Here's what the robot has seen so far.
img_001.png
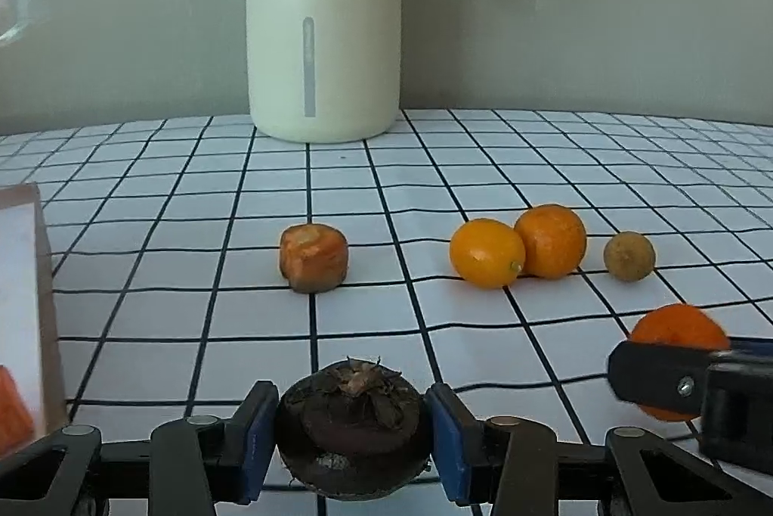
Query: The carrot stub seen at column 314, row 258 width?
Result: 0.034 meters
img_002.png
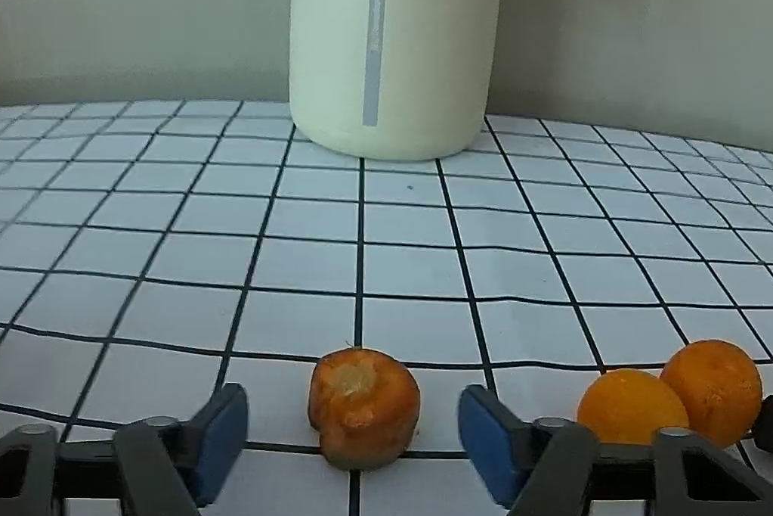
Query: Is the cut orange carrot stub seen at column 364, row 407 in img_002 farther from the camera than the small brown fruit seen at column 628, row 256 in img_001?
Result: no
